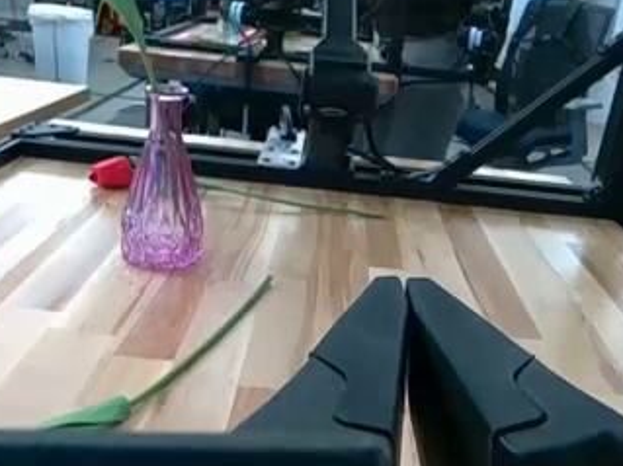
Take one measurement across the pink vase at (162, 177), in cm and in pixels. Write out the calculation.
Actual size ≈ 15.1 cm
Edge pixels: (162, 86), (162, 270)
Size in pixels = 270 - 86 = 184 px
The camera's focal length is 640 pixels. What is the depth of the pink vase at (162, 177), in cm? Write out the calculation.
Depth = focal length * actual size / size in pixels = 640 * 15.1 / 184 = 52.5 cm
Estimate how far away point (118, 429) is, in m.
0.35
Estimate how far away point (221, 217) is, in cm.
65.3
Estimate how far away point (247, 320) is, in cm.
47.0
